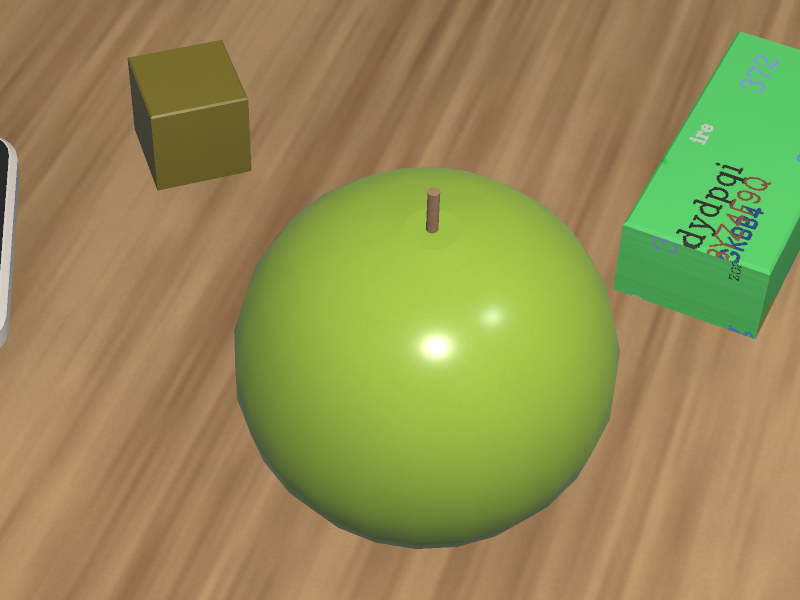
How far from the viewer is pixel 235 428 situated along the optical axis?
0.448 meters

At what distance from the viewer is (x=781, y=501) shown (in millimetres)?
437

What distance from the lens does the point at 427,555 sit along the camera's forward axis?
424 millimetres

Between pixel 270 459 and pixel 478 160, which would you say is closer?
pixel 270 459

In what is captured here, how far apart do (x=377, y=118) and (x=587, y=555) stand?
0.153m

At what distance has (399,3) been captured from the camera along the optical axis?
1.840ft

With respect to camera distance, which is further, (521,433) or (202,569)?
(202,569)

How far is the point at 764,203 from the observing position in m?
0.470

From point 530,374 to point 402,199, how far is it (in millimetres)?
46

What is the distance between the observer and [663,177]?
1.562 ft

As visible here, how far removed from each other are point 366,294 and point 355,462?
3.3 cm

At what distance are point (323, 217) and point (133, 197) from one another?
118 mm

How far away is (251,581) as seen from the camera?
41.8cm

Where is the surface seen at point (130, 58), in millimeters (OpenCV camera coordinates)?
(-70, -63, 501)

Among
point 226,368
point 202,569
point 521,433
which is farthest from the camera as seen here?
point 226,368

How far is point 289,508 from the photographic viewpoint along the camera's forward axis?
432mm

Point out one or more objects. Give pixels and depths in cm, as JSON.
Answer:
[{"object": "box", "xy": [724, 196], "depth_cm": 47.2}]

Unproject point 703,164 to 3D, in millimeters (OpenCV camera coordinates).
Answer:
(75, -34, 480)
